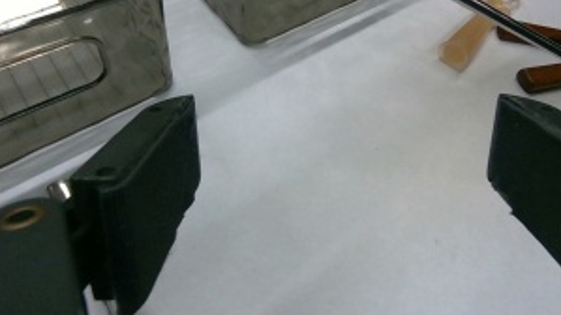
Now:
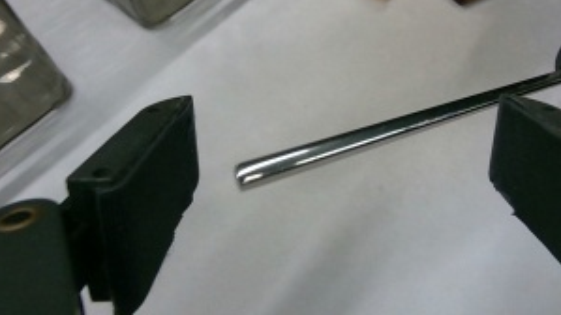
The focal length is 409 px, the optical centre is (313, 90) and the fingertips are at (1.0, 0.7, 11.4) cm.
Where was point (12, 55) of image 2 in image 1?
[149, 42]
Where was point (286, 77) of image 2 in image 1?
[362, 119]
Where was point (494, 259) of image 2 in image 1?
out of view
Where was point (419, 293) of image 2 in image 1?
out of view
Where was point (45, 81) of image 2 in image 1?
[152, 70]
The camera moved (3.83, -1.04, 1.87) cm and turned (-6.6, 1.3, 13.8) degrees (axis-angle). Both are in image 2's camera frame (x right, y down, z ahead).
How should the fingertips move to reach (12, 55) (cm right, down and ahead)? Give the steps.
Match in image 1: (149, 42)
Lens distortion: small
Corrected for the turn = (149, 42) rotated by (6.6, -1.3, -13.8) degrees = (123, 36)
Shift in x = 123 - 12 = 111 px
Pixels from centre = 123 - 313 = -190 px
Depth = (focal length * move right - pixels from centre * move ahead) / shift = (409 * 3.83 - (-190) * 1.87) / 111 = (1566.47 - (-355.3)) / 111 = 1921.77 / 111 = 17.3 cm
Right of the camera: about -12.9 cm
Down from the camera: about -1.5 cm
From the fingertips = (right, down, depth) - fingertips = (-12.9, -1.5, 17.3) - (1.0, 0.7, 11.4) = (-13.9, -2.2, 5.9) cm
Between the fingers? no
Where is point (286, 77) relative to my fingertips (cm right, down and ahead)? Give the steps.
Match in image 1: (362, 119)
Lens distortion: small
Corrected for the turn = (362, 119) rotated by (6.6, -1.3, -13.8) degrees = (353, 61)
Shift in x = 353 - 286 = 67 px
Pixels from centre = 353 - 313 = 40 px
Depth = (focal length * move right - pixels from centre * move ahead) / shift = (409 * 3.83 - 40 * 1.87) / 67 = (1566.47 - 74.8) / 67 = 1491.67 / 67 = 22.3 cm
Right of the camera = (x - centre x) * depth / focal length = (286 - 313) * 22.3 / 409 = -1.5 cm
Down from the camera = (y - centre y) * depth / focal length = (77 - 90) * 22.3 / 409 = -0.7 cm
From the fingertips = (right, down, depth) - fingertips = (-1.5, -0.7, 22.3) - (1.0, 0.7, 11.4) = (-2.5, -1.4, 10.9) cm
Between the fingers? no
